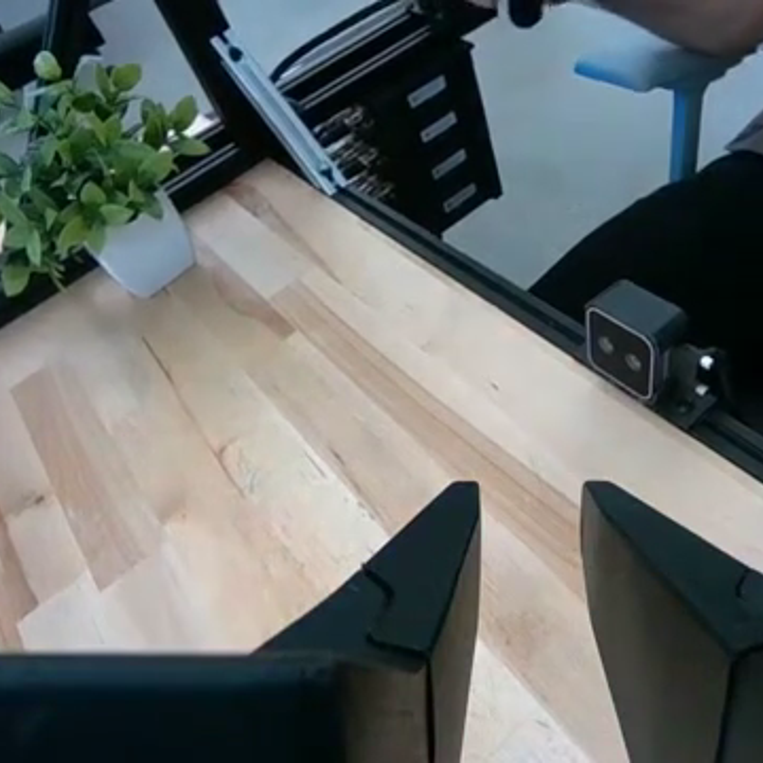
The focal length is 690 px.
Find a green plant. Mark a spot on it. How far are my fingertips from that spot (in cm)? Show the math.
Where the fingertips would meet: at (533, 508), depth ≈ 11.0 cm
Green plant: at (79, 187), depth ≈ 43.0 cm
Forward = object depth − fingertip depth = 43.0 − 11.0 = 32.0 cm
Right of the fingertips ≈ -25.7 cm
Down from the fingertips ≈ -14.6 cm
Total distance = √(forward² + right² + down²) = √(32.0² + (-25.7)² + (-14.6)²) = 43.6 cm
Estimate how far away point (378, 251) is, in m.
0.489
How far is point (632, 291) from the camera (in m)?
0.333
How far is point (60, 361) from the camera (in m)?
0.496
